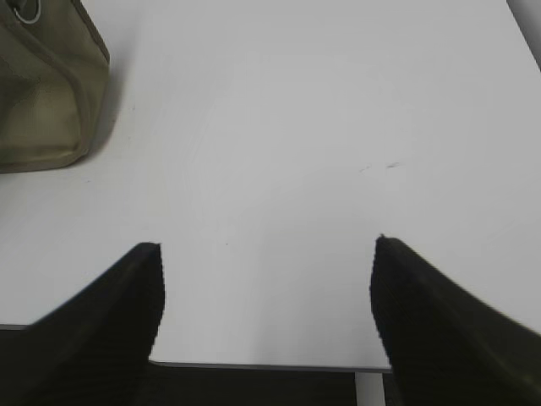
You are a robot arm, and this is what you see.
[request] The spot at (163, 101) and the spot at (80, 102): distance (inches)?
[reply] Around 3.6 in
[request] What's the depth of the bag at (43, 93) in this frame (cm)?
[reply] Around 38.0 cm
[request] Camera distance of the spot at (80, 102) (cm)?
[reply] Around 39.2 cm
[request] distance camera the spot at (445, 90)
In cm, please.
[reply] Around 43.9 cm
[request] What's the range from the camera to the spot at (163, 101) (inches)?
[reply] Around 18.1 in
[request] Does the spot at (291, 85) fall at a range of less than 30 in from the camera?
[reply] Yes
